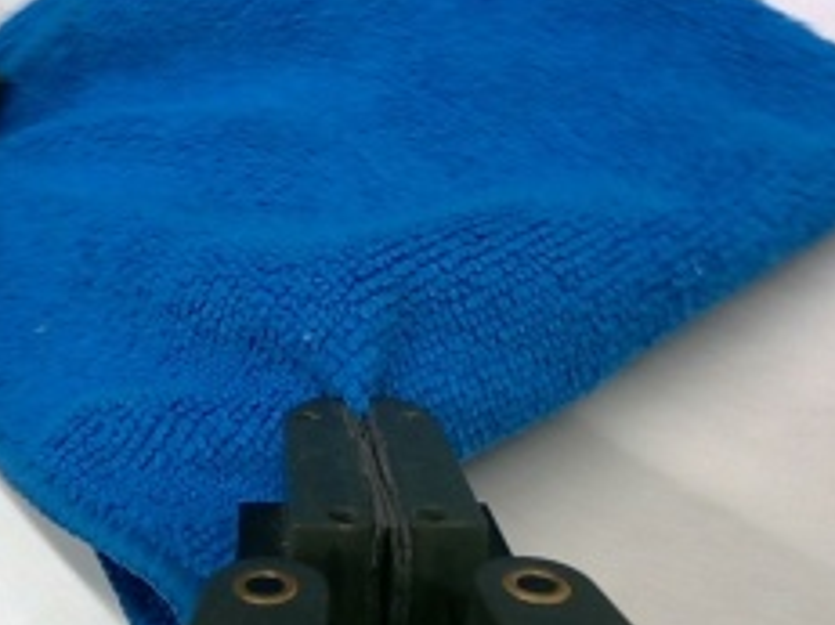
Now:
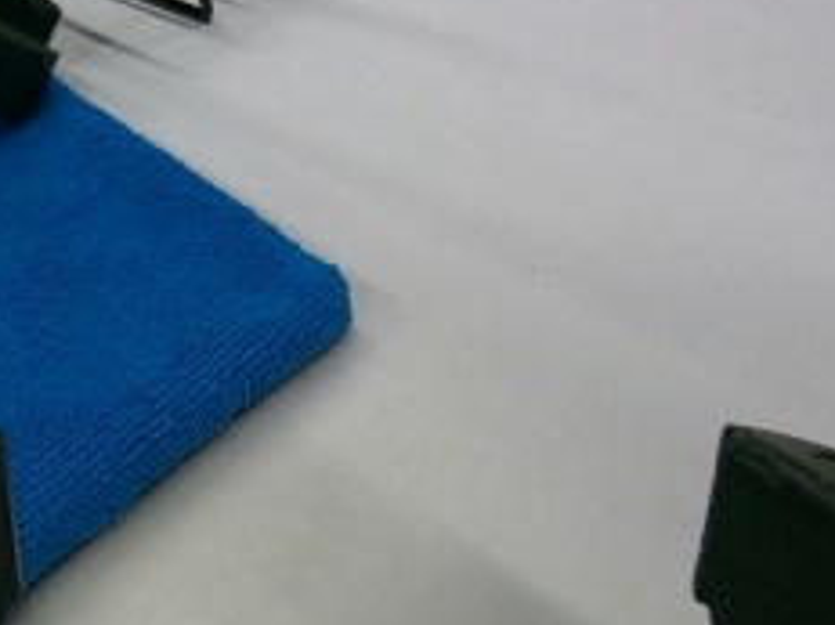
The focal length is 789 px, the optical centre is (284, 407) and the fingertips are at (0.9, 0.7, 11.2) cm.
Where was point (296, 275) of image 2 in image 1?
out of view
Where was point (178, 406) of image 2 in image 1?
[716, 249]
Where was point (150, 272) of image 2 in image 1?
[610, 89]
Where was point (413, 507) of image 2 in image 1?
out of view
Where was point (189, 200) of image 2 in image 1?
out of view
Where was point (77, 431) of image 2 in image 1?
[581, 258]
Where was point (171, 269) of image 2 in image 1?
[645, 83]
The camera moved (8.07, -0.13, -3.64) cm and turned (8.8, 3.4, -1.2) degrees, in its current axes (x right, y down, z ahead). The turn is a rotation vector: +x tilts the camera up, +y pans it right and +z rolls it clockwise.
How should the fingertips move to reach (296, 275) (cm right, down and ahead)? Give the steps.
In image 1: out of view, so can't triangulate
Depth ≈ 18.0 cm
Right of the camera = (x - centre x) * depth / focal length = (296 - 284) * 18.0 / 789 = 0.3 cm
Down from the camera = (y - centre y) * depth / focal length = (275 - 407) * 18.0 / 789 = -3.0 cm
From the fingertips = (right, down, depth) - fingertips = (0.3, -3.0, 18.0) - (0.9, 0.7, 11.2) = (-0.6, -3.7, 6.8) cm
Would the fingertips close on that exact spot? no
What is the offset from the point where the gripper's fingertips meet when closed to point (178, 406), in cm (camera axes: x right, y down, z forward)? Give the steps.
In image 1: (716, 249)
Lens distortion: small
With the camera's turn undone = (716, 249) rotated by (-8.8, -3.4, 1.2) degrees = (652, 383)
Disparity in x = 652 - 178 = 474 px
Pixels from centre = 652 - 284 = 368 px
Depth = (focal length * move right - pixels from centre * move ahead) / disparity = (789 * 8.07 - 368 * (-3.64)) / 474 = (6367.23 - (-1339.52)) / 474 = 7706.75 / 474 = 16.3 cm
Right of the camera = (x - centre x) * depth / focal length = (178 - 284) * 16.3 / 789 = -2.2 cm
Down from the camera = (y - centre y) * depth / focal length = (406 - 407) * 16.3 / 789 = 0.0 cm
From the fingertips = (right, down, depth) - fingertips = (-2.2, 0.0, 16.3) - (0.9, 0.7, 11.2) = (-3.1, -0.7, 5.1) cm
Would the fingertips close on that exact spot? no
